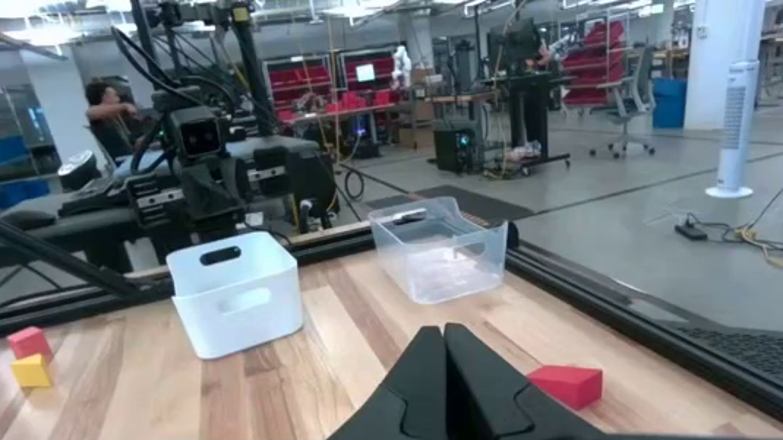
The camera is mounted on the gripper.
### As the wrist camera sees it, which direction, left or right, takes the gripper away from contact with the cube at (571, 385)?
1. right 2. left
2

### Would the white bin at (236, 285) get closer to the centre if the camera's view shifted right?
1. yes 2. no
2

